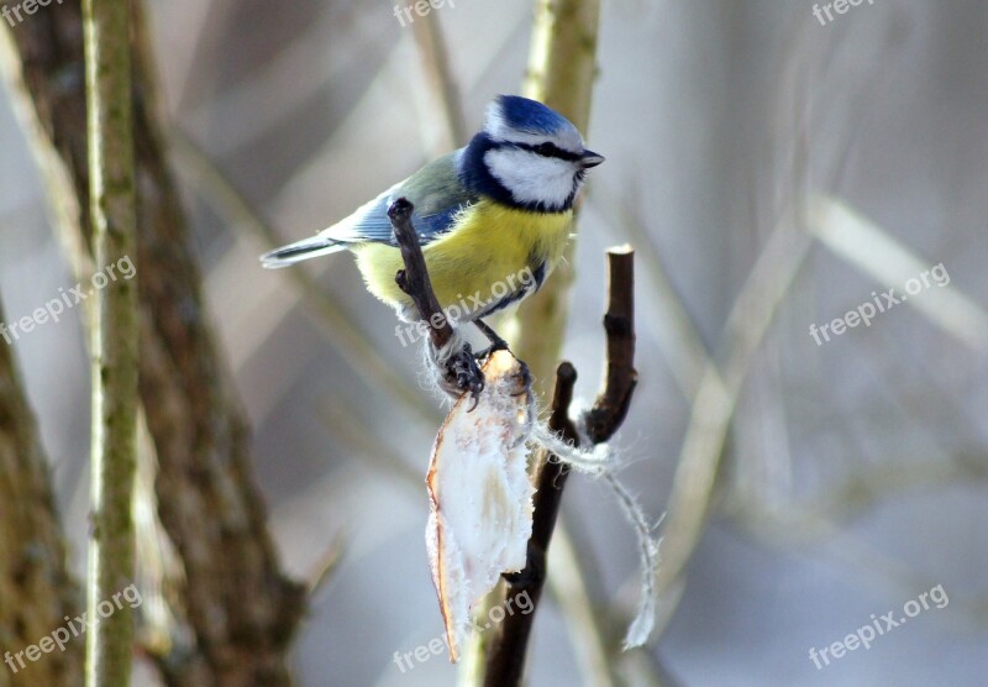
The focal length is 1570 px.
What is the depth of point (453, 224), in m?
0.61
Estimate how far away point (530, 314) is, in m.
0.65
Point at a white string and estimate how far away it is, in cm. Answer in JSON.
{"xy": [630, 512], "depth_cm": 49.4}
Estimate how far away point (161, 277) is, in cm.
63.6
